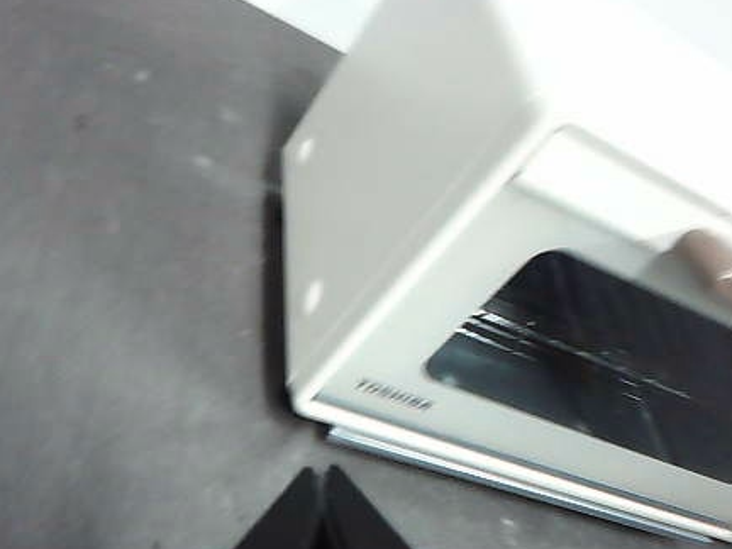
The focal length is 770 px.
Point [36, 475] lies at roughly 29.0 centimeters from the camera.
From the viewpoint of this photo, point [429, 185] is 30.5 centimeters away.
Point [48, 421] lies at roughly 30.9 centimeters from the camera.
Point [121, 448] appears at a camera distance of 31.9 centimeters.
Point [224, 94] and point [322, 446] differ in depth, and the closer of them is point [322, 446].
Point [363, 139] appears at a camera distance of 38.3 centimeters.
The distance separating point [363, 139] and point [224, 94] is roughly 22.8 centimeters.
